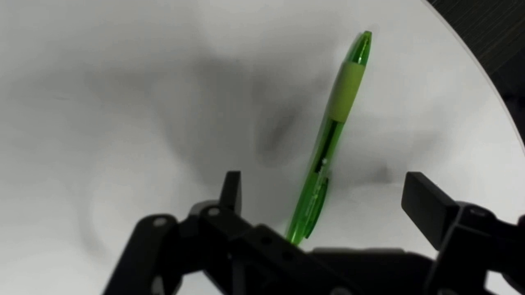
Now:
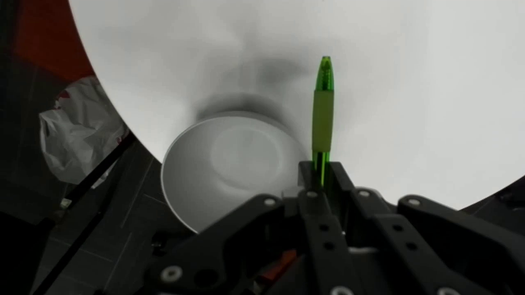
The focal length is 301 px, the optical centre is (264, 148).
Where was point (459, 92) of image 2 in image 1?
out of view
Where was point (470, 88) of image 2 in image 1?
out of view
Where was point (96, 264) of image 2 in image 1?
out of view
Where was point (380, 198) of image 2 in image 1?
on the gripper
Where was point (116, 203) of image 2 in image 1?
out of view
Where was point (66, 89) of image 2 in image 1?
out of view
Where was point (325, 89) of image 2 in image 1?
moved
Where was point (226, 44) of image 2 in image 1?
out of view
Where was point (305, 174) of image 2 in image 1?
on the gripper
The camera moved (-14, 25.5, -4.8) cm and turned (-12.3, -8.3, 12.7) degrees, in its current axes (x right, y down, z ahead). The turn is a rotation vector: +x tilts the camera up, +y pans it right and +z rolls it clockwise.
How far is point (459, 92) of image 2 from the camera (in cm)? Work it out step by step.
In image 1: out of view, so can't triangulate
Estimated depth: about 34.2 cm
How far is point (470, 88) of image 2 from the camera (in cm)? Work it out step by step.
In image 1: out of view, so can't triangulate
Estimated depth: about 34.0 cm
